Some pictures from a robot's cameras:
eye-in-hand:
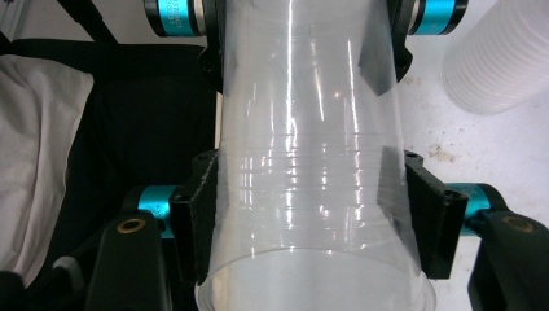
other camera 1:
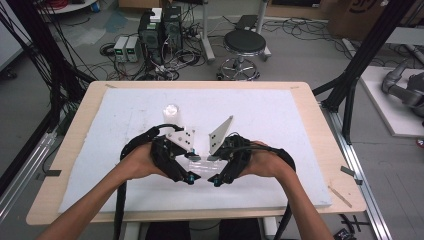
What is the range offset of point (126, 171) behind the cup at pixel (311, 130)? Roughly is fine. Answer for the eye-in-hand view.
31 cm

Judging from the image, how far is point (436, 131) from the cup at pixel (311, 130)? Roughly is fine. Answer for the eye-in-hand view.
21 cm

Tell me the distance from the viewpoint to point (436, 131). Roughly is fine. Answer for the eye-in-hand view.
24 cm

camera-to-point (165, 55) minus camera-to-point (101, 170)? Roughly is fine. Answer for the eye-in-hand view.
14 cm

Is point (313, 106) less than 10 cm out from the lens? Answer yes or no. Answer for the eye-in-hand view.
Yes

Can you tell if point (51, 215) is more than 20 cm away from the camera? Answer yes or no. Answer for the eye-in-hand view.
Yes

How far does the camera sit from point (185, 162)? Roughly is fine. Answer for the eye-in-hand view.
37 cm

